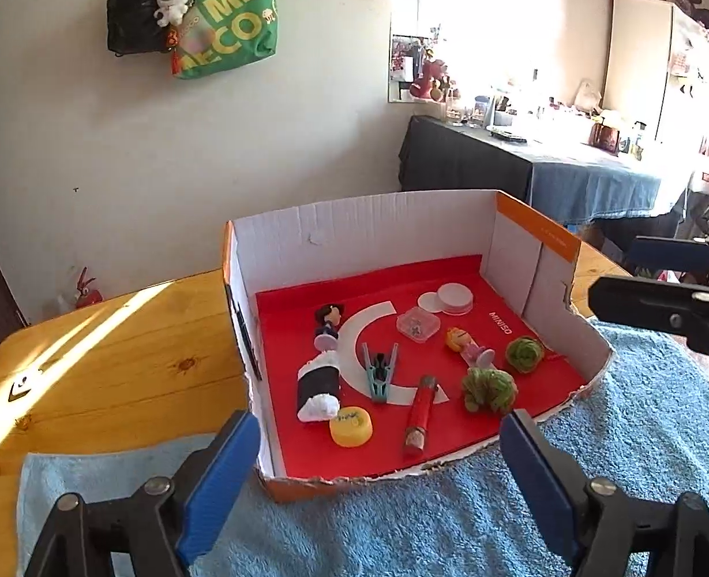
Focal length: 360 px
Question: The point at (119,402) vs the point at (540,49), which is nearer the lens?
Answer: Comparing how far the point at (119,402) and the point at (540,49) are from the camera, the nearer is the point at (119,402).

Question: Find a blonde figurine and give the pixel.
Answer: (465,346)

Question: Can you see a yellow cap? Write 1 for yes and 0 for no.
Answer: 1

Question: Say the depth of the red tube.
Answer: The red tube is at a depth of 23.7 centimetres.

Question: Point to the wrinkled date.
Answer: I can't find the wrinkled date in this picture.

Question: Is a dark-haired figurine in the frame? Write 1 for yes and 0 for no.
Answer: 1

